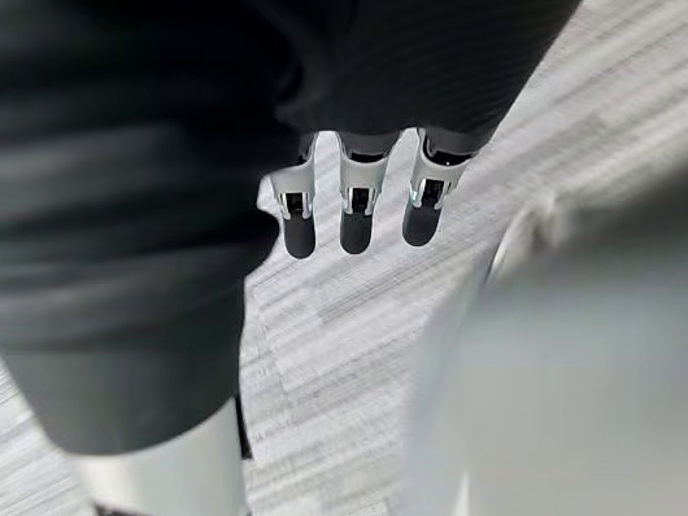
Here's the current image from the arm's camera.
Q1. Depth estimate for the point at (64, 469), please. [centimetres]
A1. It's about 81.0 cm away.

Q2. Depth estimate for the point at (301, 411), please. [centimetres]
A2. It's about 64.6 cm away.

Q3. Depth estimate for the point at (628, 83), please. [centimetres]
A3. It's about 61.6 cm away.

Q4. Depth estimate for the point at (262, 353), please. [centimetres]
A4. It's about 70.7 cm away.

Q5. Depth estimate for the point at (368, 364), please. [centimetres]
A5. It's about 63.0 cm away.

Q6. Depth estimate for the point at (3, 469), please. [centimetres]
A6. It's about 88.4 cm away.

